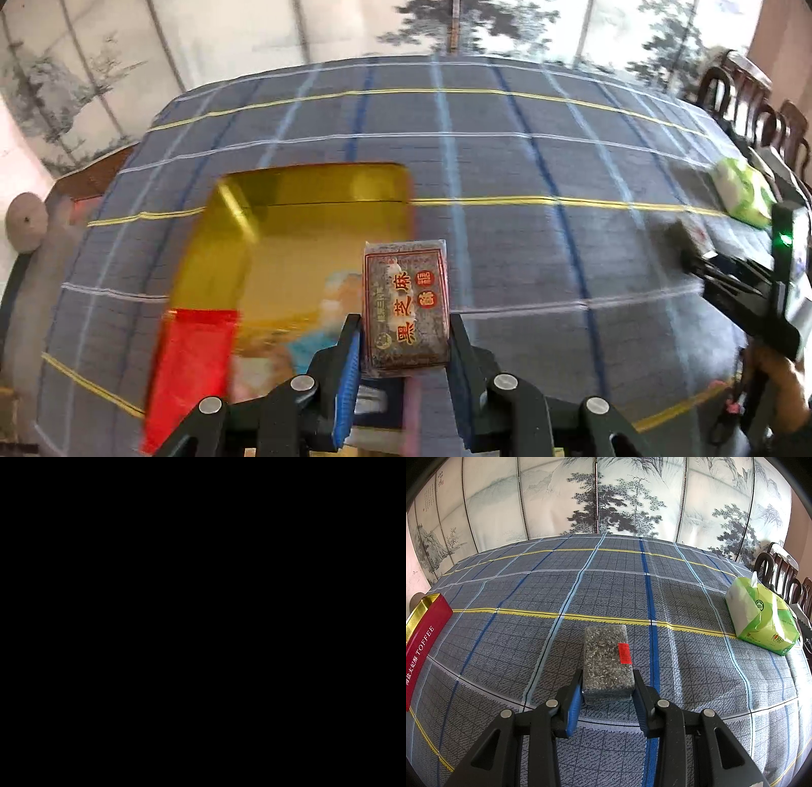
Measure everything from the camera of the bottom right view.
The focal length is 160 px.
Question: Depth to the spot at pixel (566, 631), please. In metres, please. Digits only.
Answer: 0.161

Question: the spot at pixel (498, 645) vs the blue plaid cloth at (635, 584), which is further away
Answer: blue plaid cloth at (635, 584)

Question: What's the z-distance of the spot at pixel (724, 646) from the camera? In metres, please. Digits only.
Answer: 0.146

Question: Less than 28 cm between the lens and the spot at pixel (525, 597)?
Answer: Yes.

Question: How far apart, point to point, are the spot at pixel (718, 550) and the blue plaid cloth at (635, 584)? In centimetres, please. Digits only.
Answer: 101.9

